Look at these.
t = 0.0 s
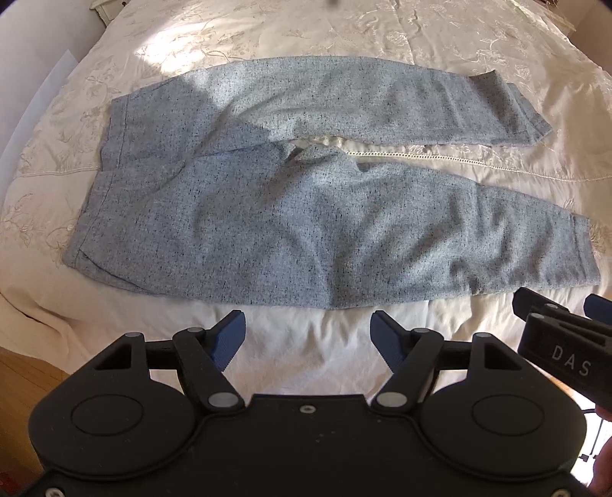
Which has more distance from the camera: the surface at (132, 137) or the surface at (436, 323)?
surface at (132, 137)
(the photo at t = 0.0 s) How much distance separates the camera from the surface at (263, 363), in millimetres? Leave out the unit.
334
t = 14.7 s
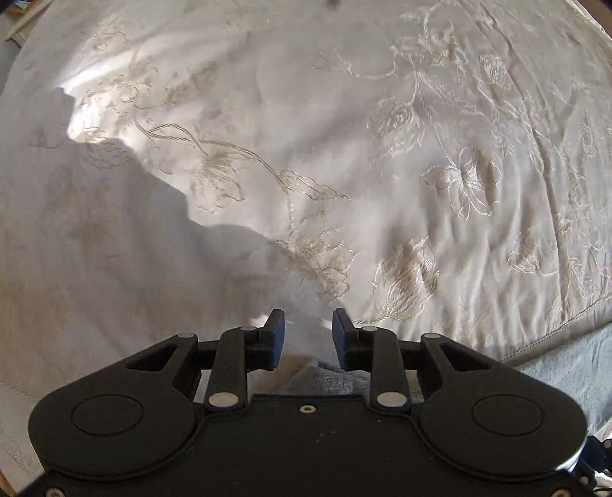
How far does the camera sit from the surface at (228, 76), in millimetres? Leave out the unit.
192
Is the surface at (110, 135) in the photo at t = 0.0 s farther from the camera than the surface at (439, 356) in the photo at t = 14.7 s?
Yep
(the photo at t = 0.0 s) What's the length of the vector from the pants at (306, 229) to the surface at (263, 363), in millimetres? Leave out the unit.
173
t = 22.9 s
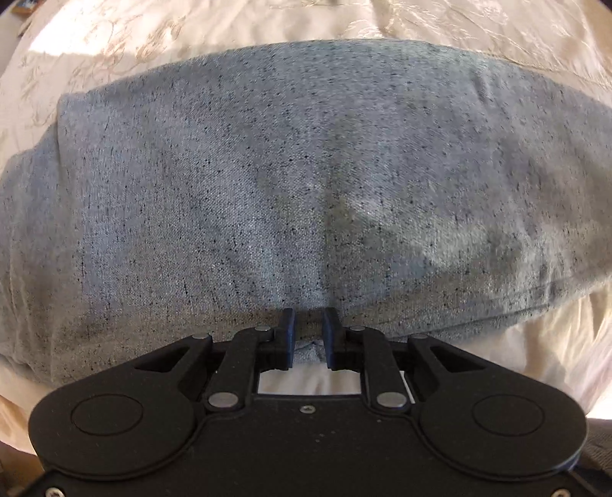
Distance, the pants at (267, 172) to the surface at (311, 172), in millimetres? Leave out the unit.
22
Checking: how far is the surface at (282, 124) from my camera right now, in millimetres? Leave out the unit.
141
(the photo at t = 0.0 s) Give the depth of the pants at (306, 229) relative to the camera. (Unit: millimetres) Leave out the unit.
353
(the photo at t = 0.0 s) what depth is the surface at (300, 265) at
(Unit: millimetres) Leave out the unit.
345
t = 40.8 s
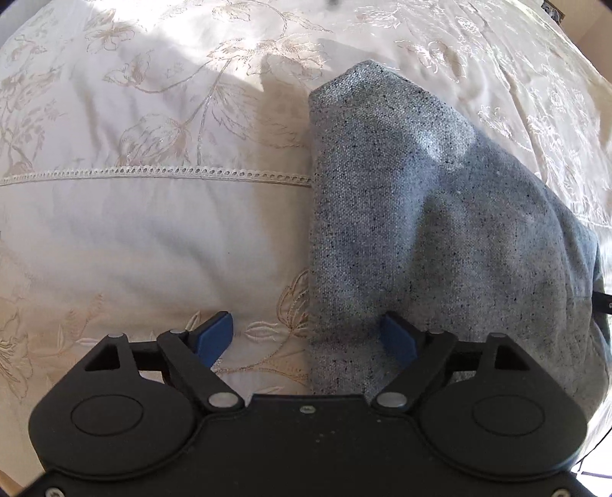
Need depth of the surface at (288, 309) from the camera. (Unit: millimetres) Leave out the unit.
151
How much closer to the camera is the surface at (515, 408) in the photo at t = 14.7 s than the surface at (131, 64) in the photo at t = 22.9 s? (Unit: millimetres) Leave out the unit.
139
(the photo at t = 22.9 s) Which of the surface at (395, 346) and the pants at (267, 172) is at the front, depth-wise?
surface at (395, 346)
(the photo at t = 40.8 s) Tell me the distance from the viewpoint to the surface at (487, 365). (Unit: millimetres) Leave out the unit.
68
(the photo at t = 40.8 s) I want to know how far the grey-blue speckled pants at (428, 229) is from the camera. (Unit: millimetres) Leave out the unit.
157
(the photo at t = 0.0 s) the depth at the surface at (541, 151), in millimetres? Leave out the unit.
401
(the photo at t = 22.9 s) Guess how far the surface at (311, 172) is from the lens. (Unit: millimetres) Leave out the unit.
139
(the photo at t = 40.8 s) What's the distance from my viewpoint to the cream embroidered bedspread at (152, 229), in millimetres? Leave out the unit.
152
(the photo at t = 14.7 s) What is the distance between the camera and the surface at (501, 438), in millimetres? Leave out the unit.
41
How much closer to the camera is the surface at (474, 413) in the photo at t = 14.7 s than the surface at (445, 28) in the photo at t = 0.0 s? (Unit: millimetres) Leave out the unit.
431
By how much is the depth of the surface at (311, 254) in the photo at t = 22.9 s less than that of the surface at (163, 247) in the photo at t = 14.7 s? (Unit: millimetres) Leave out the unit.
39
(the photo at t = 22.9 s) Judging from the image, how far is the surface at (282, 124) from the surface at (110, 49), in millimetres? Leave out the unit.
263
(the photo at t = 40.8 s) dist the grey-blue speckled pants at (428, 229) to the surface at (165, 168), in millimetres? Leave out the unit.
165
